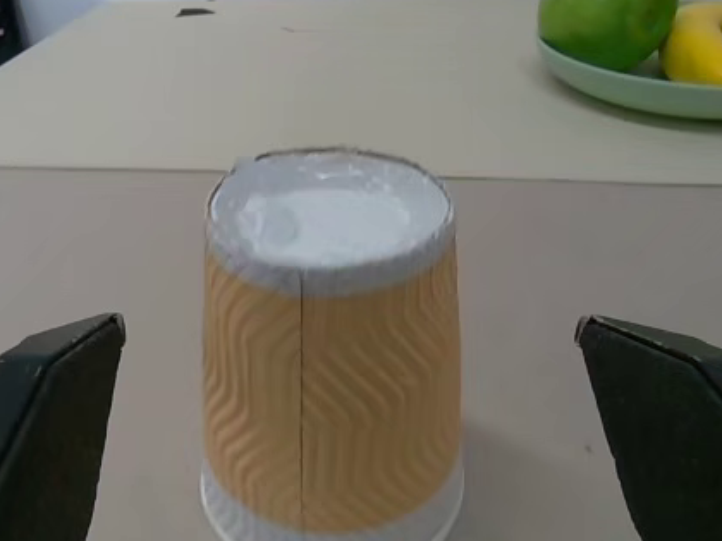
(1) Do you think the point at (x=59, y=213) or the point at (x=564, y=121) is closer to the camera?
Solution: the point at (x=59, y=213)
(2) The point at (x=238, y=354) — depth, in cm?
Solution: about 13.7 centimeters
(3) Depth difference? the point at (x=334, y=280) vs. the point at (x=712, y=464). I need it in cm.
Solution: about 5.0 centimeters
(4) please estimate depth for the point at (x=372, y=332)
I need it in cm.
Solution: about 13.3 centimeters
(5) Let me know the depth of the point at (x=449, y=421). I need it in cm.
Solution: about 16.1 centimeters
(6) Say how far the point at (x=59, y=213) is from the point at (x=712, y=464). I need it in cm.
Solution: about 30.0 centimeters
